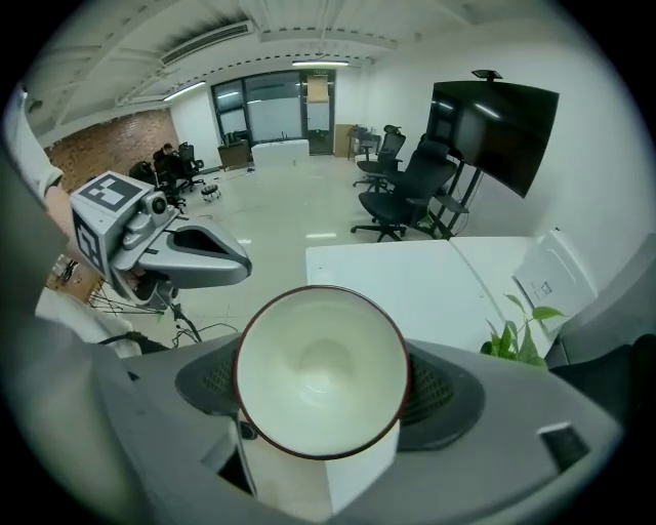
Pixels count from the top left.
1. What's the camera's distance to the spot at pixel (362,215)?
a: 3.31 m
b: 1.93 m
b: 1.93 m
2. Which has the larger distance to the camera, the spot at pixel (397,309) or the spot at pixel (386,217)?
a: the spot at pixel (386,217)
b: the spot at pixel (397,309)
a: the spot at pixel (386,217)
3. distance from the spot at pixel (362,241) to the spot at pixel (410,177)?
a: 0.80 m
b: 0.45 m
a: 0.80 m
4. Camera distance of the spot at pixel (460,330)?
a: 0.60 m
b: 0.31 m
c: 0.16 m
b: 0.31 m
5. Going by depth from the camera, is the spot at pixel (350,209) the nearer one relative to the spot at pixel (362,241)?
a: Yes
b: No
b: No
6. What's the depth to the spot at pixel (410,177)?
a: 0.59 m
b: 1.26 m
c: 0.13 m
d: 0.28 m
b: 1.26 m
